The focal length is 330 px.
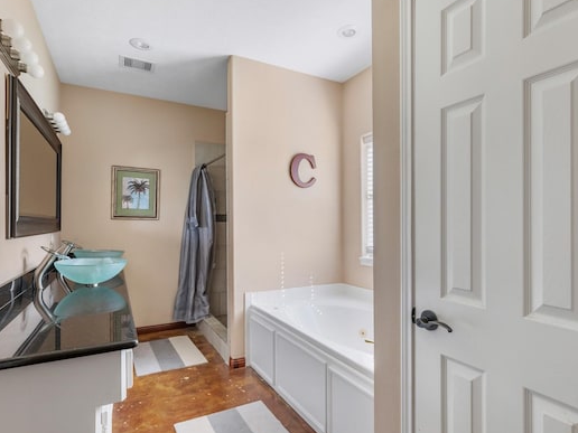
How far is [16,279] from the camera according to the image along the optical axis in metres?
1.71

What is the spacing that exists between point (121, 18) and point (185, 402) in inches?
104

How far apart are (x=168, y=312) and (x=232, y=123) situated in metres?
2.30

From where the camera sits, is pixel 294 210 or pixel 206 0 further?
pixel 294 210

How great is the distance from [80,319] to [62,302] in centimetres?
35

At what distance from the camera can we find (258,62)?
287 cm

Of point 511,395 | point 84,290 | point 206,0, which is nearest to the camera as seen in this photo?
point 511,395

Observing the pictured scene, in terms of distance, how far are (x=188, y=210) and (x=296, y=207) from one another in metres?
1.31

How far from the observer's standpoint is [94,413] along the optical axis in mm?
966

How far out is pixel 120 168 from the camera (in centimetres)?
355

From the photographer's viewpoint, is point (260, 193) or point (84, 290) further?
point (260, 193)

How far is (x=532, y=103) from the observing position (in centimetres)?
88

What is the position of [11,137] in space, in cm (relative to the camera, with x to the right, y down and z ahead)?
(-133, -38, 159)

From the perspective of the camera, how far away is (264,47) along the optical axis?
263cm

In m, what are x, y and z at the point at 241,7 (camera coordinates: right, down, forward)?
(-0.31, -1.36, 2.15)

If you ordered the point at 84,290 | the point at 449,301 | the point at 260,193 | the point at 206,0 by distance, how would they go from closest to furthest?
the point at 449,301 → the point at 84,290 → the point at 206,0 → the point at 260,193

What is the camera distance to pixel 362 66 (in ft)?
9.62

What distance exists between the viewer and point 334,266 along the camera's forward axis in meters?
3.20

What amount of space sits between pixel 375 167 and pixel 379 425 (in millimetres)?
1067

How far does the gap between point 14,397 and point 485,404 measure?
1330 mm

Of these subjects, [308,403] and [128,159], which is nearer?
[308,403]

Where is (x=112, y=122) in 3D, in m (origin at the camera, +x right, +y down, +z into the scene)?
(-1.88, -1.00, 3.53)

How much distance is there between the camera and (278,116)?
9.69ft
